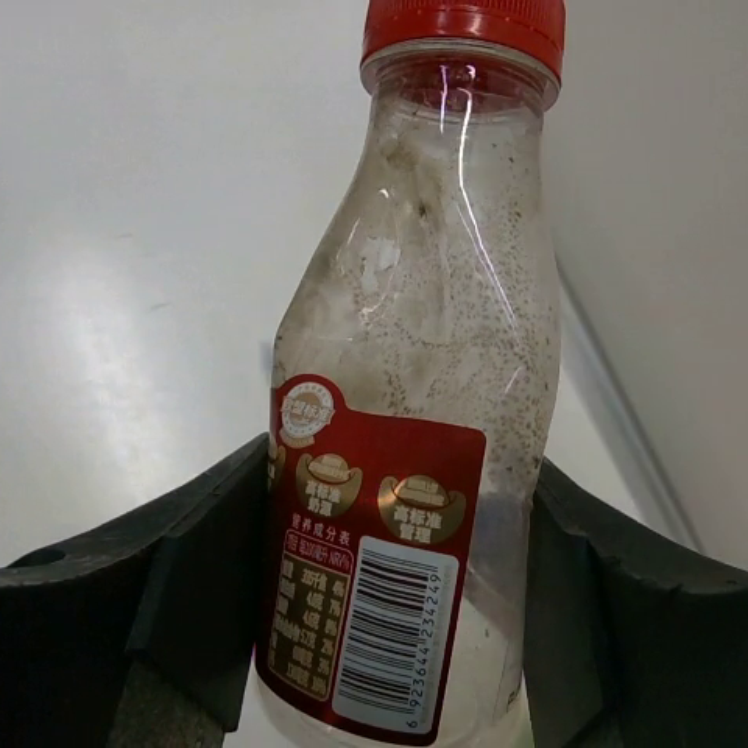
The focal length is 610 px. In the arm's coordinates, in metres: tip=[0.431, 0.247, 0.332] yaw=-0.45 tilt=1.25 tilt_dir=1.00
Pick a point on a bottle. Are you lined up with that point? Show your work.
Bottle: at (416, 357)
Going straight down, the gripper lands at: (390, 448)
Error right in the image ≈ -0.012 m, after correcting for the viewing angle (in raw pixels, the point is right of the landing spot)
Error up in the image ≈ 0.002 m
Image right, in the arm's axes = (cos(yaw), sin(yaw)) = (cos(-0.45), sin(-0.45)) = (0.900, -0.435)
Image up, in the arm's axes = (-sin(yaw), cos(yaw)) = (0.435, 0.900)
Move = error right × image right + error up × image up = -0.012 × (0.900, -0.435) + 0.002 × (0.435, 0.900) = (-0.010, 0.007) m
Target = tip + move = (0.431, 0.247) + (-0.010, 0.007) = (0.421, 0.254) m
Length of the move = √((-0.010)² + 0.007²) = 0.012 m
Lined up (within 0.02 m)? 0.012 < 0.02, so yes
